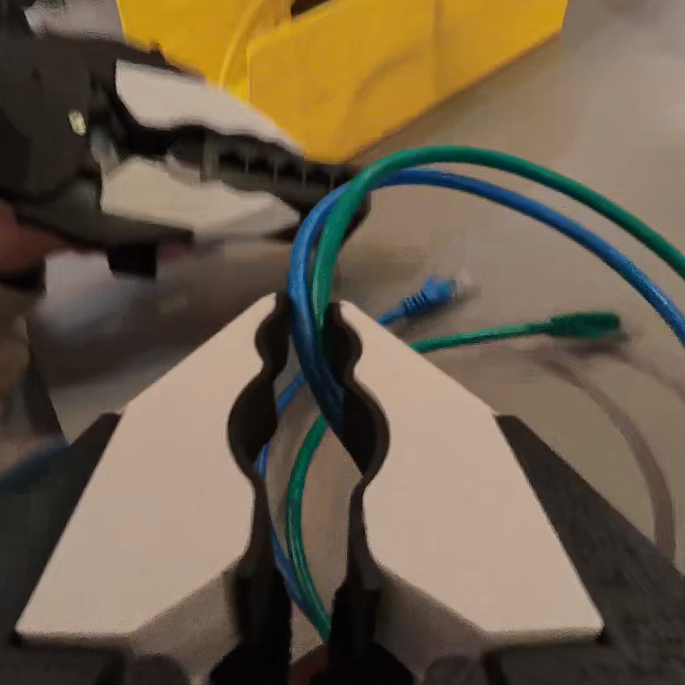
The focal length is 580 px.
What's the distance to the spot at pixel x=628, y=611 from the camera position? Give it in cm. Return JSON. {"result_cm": 6.6}
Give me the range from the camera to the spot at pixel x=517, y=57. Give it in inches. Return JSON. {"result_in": 18.2}
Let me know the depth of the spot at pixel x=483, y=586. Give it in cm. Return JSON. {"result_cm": 6.8}
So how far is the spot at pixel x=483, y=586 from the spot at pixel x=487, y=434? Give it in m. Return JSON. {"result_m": 0.028}
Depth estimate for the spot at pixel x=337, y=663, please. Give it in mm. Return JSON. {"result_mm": 206}
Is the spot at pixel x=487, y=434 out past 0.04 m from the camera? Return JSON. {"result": true}
